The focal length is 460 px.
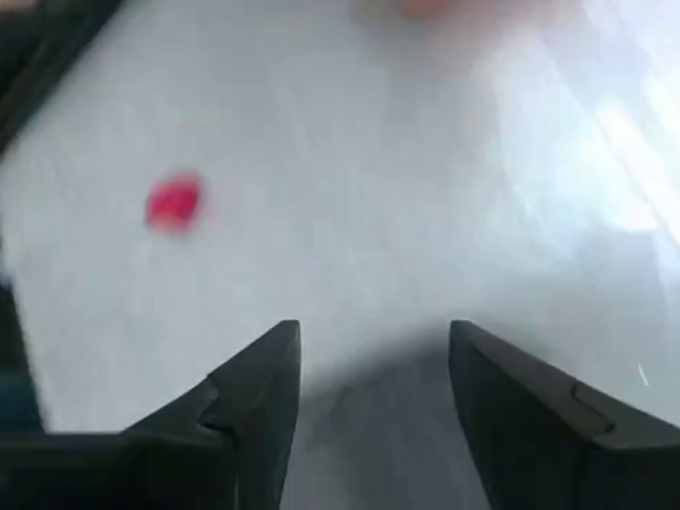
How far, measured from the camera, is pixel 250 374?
0.246ft

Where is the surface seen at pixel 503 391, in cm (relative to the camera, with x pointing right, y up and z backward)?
(2.8, -2.3, -7.9)

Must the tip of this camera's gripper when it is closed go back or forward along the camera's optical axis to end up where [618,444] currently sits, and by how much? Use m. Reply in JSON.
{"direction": "back", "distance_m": 0.053}

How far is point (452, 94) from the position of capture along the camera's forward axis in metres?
0.232

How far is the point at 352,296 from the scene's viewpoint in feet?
0.847

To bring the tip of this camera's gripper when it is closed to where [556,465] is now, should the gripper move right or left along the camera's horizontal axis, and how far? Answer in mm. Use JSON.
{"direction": "right", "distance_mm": 21}

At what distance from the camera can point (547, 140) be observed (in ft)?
0.688

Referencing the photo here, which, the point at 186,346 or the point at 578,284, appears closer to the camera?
the point at 578,284

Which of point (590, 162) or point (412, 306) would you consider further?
point (412, 306)

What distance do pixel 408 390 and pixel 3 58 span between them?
0.480 metres

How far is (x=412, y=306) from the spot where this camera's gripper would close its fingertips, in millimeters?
134

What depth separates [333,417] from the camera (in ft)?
0.860

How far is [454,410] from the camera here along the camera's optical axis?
0.744 feet

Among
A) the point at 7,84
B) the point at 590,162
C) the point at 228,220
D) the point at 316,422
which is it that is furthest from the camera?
the point at 7,84

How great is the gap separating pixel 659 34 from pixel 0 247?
1.770 feet

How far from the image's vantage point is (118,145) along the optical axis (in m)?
0.366

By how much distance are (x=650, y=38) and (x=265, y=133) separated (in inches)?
7.99

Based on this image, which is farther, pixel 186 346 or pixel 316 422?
pixel 186 346

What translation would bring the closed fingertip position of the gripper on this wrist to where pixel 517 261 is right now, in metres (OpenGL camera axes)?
(0.073, 0.016, -0.106)

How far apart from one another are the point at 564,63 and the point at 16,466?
0.775 ft

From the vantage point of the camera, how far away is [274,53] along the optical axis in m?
0.289

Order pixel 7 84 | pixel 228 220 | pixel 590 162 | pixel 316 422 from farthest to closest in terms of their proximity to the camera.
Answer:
pixel 7 84 → pixel 228 220 → pixel 316 422 → pixel 590 162

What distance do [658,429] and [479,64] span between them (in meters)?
0.203

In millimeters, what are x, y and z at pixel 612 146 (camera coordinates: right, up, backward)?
(117, 46, -197)

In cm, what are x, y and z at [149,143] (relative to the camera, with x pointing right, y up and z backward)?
(-14.4, 8.4, -34.6)

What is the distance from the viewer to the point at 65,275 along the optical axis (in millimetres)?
399

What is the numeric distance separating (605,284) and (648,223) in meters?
0.030
